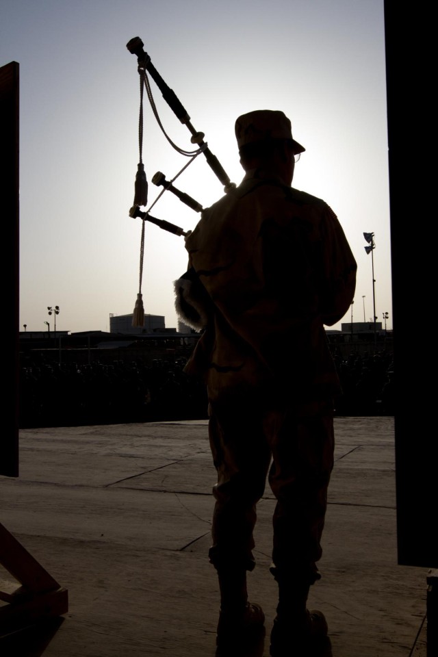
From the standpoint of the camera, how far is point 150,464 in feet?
19.9

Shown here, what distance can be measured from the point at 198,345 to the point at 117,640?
3.52 feet

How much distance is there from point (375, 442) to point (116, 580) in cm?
476

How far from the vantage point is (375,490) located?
186 inches

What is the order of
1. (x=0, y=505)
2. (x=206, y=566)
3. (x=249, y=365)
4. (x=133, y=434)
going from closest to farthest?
1. (x=249, y=365)
2. (x=206, y=566)
3. (x=0, y=505)
4. (x=133, y=434)

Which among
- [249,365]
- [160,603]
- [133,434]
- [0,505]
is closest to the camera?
[249,365]

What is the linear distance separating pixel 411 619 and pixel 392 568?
0.59 meters

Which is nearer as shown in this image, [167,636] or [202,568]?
[167,636]

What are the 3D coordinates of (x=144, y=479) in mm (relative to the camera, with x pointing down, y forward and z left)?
(1225, 5332, 608)

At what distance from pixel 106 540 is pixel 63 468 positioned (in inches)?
101

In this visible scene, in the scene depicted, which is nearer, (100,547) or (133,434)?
(100,547)

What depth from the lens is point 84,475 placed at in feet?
18.2

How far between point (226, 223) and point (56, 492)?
338cm

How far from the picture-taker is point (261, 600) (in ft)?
8.64

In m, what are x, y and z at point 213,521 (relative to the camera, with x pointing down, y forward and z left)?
(0.66, 2.23, 0.02)

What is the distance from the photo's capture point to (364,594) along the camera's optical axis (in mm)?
2682

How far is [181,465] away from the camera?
599 cm

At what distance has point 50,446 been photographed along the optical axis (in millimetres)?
7516

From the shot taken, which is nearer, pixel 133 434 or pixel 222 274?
pixel 222 274

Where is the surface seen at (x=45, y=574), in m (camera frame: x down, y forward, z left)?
(0.96, 2.56, 0.68)

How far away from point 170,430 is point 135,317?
5869 mm

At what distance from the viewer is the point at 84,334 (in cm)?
7075

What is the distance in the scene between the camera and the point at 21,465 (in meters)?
6.17
